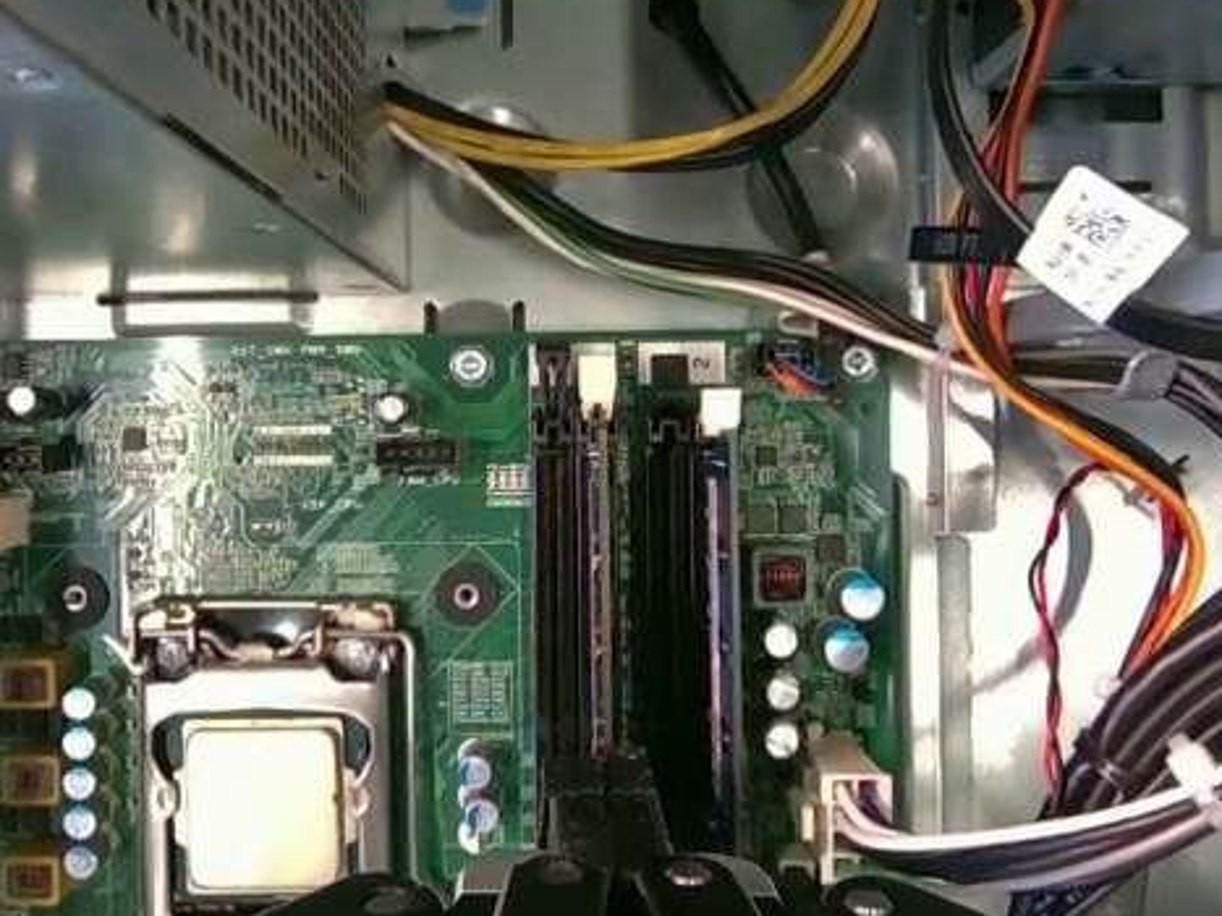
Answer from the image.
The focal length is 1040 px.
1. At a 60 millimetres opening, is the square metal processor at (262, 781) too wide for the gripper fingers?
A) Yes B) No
B
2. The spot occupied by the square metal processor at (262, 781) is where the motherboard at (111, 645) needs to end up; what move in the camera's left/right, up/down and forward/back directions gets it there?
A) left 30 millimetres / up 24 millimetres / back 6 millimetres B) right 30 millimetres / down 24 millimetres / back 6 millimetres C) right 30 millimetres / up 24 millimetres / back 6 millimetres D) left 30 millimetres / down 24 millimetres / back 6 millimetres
B
